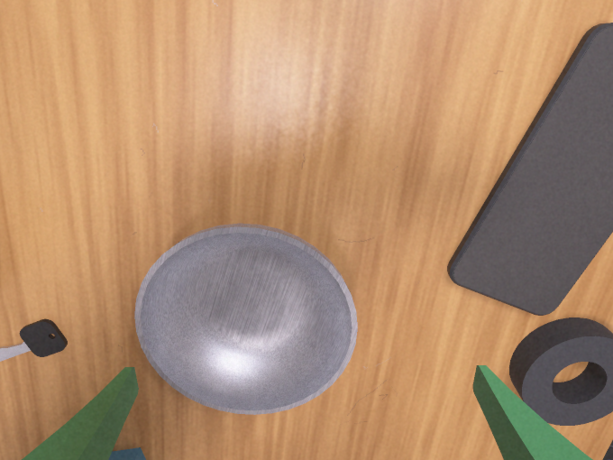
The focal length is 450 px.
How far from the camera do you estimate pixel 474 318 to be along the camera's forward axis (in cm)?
26.9

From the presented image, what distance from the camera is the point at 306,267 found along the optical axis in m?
0.249

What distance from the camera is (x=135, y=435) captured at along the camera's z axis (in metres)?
0.309

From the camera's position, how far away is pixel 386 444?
12.15 inches

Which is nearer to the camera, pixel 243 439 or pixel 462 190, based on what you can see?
pixel 462 190

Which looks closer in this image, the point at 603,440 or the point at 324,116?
the point at 324,116

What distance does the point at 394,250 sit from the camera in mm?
252

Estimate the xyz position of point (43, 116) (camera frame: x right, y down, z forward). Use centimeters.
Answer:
(-13.3, -5.7, 22.8)

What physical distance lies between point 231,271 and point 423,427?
17.2cm

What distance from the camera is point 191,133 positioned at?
0.753 ft

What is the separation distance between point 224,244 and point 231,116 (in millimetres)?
68

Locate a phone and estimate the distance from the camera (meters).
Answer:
(560, 182), 0.227 meters

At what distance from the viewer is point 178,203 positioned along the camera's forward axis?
0.244 meters

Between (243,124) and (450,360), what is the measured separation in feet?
0.629

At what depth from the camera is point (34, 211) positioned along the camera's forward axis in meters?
0.247

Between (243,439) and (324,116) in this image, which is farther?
(243,439)

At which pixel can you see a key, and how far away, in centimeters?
[33,342], 27.7 centimeters

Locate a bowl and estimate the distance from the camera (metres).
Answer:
[246, 319], 0.267 metres

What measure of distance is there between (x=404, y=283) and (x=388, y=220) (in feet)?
0.136

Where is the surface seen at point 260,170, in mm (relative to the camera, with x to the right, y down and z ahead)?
(-25, -31, 236)
